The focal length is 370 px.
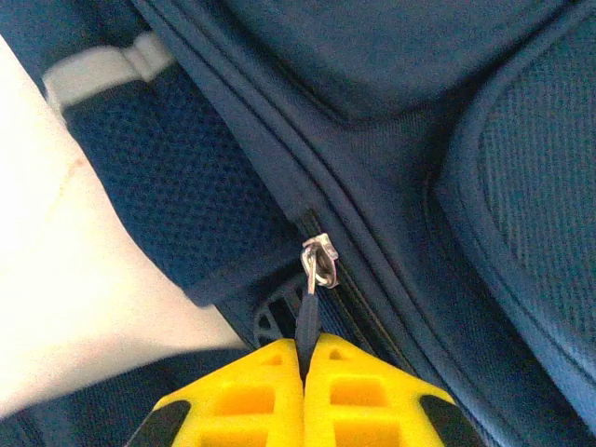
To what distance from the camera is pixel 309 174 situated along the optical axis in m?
0.099

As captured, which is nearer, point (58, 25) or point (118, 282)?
point (58, 25)

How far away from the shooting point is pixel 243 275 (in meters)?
0.115

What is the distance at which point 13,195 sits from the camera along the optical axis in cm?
13.8

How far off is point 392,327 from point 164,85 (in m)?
0.099

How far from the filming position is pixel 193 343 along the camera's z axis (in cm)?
15.4

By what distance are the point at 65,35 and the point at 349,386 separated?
4.74 inches

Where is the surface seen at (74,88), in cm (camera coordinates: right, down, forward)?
(-6.5, -3.8, 10.5)

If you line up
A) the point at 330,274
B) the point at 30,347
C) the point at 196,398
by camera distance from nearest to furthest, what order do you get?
the point at 196,398, the point at 330,274, the point at 30,347

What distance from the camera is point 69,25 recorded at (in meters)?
0.105

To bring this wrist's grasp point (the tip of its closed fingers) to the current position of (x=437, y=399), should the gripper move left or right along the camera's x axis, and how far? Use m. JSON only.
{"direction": "right", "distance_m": 0.022}

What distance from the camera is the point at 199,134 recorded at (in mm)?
114

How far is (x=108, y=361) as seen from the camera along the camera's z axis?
144 mm

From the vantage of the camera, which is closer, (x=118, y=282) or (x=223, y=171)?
(x=223, y=171)

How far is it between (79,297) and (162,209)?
0.065 m

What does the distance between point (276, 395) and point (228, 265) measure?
53mm

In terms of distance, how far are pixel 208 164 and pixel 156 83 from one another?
0.029 m

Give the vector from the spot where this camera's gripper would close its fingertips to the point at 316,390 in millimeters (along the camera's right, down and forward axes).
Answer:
(1, -4, -27)

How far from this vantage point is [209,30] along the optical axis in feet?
0.324

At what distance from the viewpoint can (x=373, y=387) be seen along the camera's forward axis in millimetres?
71

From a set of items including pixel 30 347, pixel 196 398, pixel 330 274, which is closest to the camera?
pixel 196 398

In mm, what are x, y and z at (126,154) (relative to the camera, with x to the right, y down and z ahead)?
(-51, -20, 108)

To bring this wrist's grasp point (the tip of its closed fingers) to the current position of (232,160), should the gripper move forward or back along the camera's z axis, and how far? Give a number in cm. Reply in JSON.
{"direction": "forward", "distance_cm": 2.3}

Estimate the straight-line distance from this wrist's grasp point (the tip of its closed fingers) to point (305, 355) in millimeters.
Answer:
14

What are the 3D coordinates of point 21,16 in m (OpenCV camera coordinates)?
(-0.081, -0.060, 0.107)

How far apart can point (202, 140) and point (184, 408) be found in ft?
0.258

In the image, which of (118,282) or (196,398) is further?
(118,282)
